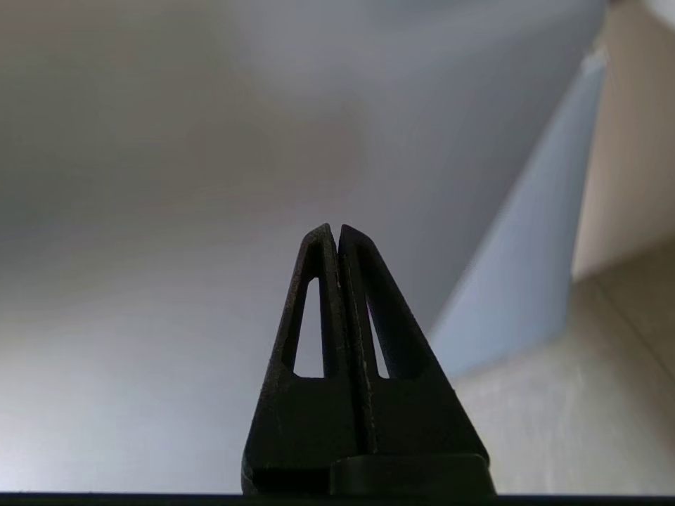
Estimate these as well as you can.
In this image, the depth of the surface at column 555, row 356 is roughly 1.11 m.
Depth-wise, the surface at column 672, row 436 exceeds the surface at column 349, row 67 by 0.57 m.
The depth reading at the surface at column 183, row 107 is 0.38 m.
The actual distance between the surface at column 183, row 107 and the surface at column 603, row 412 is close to 1.07 m.
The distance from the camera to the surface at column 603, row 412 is 1.03 m.
